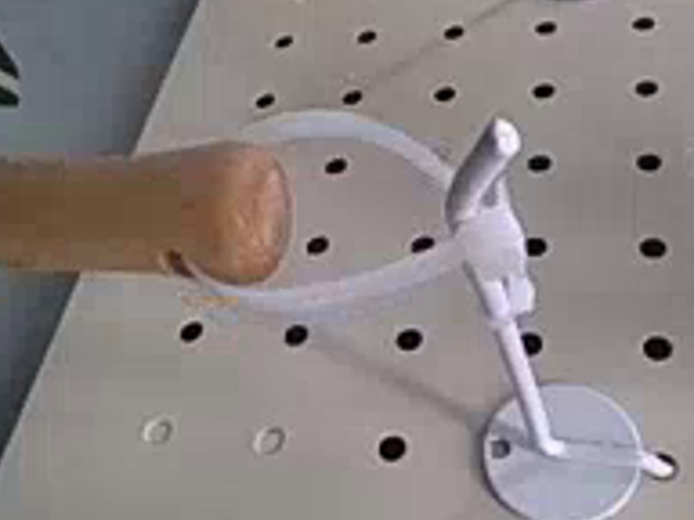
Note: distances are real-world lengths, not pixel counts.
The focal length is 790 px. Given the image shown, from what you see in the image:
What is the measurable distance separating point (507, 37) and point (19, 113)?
20.1 cm

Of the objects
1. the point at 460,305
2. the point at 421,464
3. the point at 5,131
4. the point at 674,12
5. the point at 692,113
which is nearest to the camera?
the point at 421,464

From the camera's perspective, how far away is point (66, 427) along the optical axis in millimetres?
195

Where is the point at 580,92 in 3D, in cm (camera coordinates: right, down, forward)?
(6.8, -4.9, 23.0)

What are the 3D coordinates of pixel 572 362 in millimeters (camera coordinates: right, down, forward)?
(52, 24, 178)

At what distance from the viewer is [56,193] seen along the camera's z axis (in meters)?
0.109

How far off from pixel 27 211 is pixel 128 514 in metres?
0.094

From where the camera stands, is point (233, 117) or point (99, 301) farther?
point (233, 117)

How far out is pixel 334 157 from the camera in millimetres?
234

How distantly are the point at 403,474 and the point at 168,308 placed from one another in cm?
8.1

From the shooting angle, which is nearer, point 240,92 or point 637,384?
point 637,384

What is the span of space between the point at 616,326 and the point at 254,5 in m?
0.180

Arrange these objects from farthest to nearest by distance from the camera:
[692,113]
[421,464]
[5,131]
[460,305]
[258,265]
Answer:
[5,131], [692,113], [460,305], [421,464], [258,265]

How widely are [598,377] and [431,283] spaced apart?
0.157 ft

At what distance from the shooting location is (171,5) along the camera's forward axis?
354 millimetres

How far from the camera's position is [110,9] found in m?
0.363

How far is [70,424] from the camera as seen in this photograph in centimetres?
19.5

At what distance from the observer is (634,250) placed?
7.60 inches

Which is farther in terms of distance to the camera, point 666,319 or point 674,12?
point 674,12

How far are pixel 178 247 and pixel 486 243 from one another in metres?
0.041

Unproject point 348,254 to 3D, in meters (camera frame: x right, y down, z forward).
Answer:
(0.001, -0.001, 0.211)

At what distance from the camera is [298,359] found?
19.4 cm

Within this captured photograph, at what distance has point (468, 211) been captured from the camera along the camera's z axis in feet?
0.302
